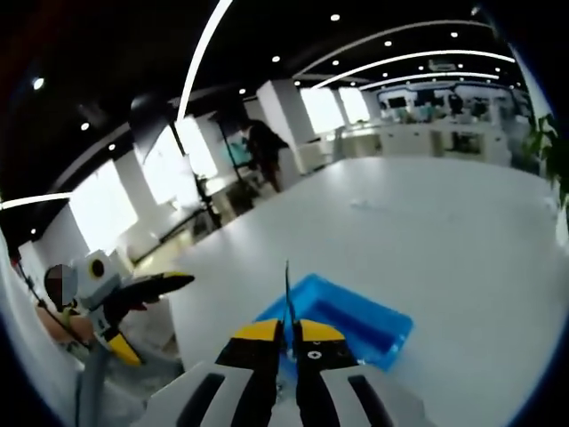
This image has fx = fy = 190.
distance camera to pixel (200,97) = 107 in
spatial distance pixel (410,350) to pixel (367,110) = 258 in
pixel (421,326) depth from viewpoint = 7 in
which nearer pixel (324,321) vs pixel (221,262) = pixel (324,321)
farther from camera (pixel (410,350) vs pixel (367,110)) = pixel (367,110)
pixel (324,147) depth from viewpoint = 121 in
